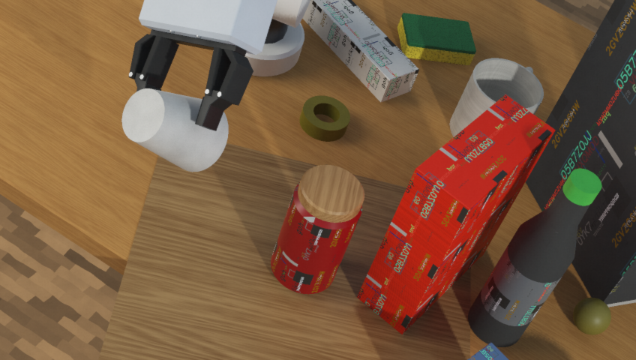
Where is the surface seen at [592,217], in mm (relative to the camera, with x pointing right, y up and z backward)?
(301, -41, -1166)

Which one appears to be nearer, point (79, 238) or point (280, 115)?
point (79, 238)

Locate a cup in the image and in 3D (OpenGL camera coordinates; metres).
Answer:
(173, 129), at (-0.132, 0.046, -0.972)

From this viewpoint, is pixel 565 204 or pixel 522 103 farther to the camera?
pixel 522 103

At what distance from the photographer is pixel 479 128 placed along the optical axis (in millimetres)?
1011

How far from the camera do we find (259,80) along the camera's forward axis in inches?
50.65

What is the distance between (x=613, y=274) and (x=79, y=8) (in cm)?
69.9

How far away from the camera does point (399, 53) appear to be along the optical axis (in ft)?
4.337

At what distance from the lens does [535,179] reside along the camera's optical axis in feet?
4.129

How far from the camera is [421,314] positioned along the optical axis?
1.099 m

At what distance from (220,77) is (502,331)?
0.386 meters

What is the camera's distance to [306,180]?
101.2 cm

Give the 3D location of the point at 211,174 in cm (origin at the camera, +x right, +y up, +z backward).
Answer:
(-11.7, 0.6, -116.7)

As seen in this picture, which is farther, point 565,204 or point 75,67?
point 75,67

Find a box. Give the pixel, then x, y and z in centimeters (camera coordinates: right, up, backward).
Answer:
[453, 211], at (12.1, -2.9, -95.2)

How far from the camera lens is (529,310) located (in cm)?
105.8

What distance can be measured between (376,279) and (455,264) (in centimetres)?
8.1

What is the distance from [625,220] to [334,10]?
0.460 meters

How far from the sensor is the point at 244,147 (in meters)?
1.206
